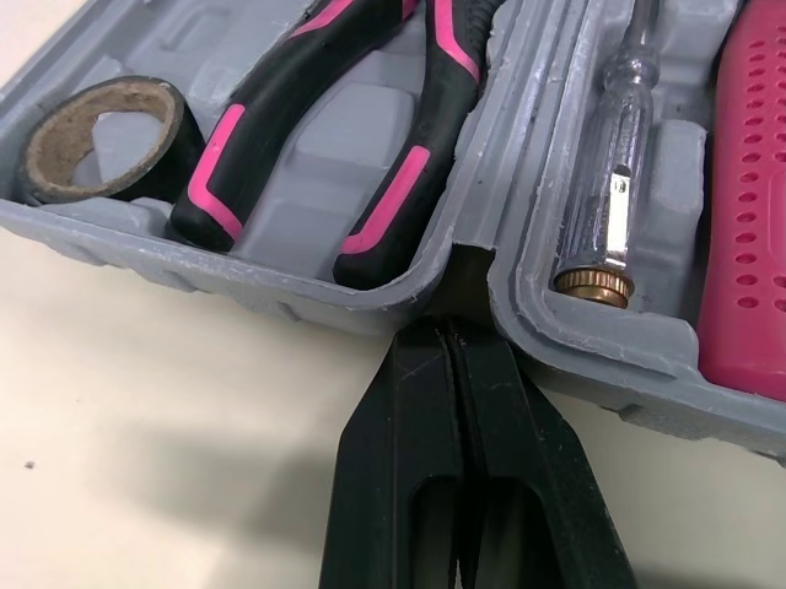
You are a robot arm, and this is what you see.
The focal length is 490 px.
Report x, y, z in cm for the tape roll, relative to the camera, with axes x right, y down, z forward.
[-7.7, -3.4, 11.0]
